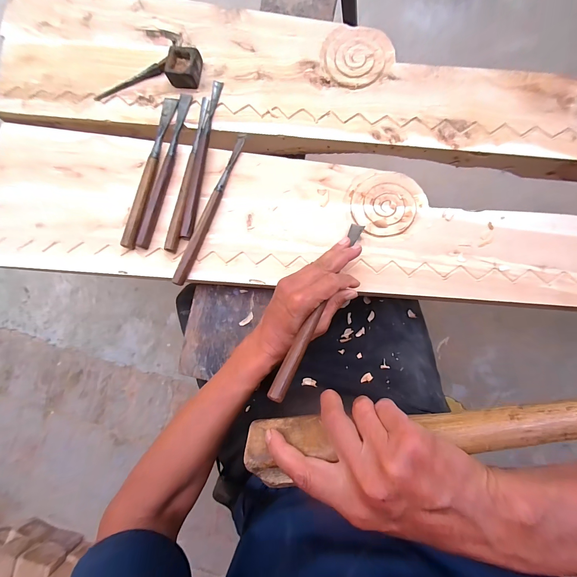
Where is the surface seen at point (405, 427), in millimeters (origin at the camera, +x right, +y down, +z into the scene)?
(87, 103, 205)

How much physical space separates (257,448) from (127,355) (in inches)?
37.40

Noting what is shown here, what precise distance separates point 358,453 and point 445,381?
2.882ft

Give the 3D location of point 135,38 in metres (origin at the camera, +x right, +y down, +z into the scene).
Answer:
(-0.261, -0.427, 0.484)

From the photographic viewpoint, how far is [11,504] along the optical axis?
1.060 metres

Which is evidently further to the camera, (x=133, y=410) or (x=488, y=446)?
(x=133, y=410)

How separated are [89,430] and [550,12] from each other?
2312 mm

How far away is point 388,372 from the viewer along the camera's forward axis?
44.9 cm

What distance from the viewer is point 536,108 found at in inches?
15.84

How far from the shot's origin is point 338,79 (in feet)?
1.446

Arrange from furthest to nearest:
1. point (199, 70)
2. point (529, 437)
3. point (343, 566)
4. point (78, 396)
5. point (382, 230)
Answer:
point (78, 396) → point (199, 70) → point (382, 230) → point (343, 566) → point (529, 437)

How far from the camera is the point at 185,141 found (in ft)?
1.497

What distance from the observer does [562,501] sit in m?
0.183

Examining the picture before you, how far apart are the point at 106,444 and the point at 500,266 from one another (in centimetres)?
131.2

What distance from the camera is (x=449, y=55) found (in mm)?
1103

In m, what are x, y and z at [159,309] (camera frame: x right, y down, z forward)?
(-0.489, 0.081, 1.071)

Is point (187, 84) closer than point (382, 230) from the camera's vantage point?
No

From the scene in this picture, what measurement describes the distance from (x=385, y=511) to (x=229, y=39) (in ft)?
2.126

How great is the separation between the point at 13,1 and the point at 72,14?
11.8cm

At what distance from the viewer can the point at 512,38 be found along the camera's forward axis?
3.496ft

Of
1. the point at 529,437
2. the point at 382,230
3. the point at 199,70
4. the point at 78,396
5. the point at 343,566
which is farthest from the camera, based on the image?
the point at 78,396

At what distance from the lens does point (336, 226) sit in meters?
0.416

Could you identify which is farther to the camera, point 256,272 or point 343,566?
point 256,272
